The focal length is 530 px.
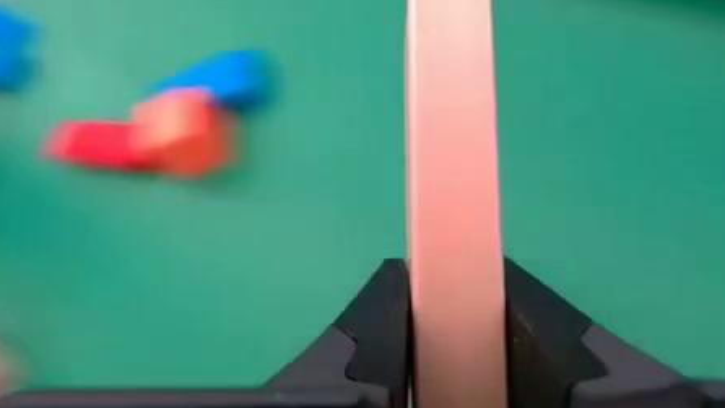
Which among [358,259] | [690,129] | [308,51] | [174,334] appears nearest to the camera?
[690,129]

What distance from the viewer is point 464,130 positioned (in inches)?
3.53

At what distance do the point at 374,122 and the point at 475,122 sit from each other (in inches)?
5.95

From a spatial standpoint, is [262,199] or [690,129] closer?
[690,129]

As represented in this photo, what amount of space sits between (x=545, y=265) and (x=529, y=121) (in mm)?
59

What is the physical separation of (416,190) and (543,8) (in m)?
0.171

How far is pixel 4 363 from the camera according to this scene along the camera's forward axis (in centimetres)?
26.7

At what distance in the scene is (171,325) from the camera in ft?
0.801

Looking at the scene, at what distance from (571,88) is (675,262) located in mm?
77

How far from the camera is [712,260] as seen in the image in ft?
0.516

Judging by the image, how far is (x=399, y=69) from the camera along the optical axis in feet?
0.803

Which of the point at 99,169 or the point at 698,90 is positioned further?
the point at 99,169

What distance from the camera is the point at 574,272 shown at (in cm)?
17.5

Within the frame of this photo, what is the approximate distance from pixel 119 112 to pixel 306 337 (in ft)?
0.678

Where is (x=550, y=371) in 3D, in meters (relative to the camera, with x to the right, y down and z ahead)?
(0.022, 0.020, 0.062)

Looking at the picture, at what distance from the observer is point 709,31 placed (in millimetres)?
185

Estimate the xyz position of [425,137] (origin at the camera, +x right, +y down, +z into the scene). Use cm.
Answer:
(1.1, -1.2, 9.0)

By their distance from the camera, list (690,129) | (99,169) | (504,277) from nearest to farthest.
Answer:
(504,277) → (690,129) → (99,169)

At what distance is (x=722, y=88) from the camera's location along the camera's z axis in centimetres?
17.5

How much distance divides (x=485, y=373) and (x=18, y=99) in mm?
424

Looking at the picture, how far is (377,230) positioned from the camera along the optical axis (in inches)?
8.47

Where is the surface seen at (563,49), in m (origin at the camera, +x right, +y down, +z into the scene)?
(0.083, -0.063, 0.210)

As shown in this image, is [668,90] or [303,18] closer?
[668,90]
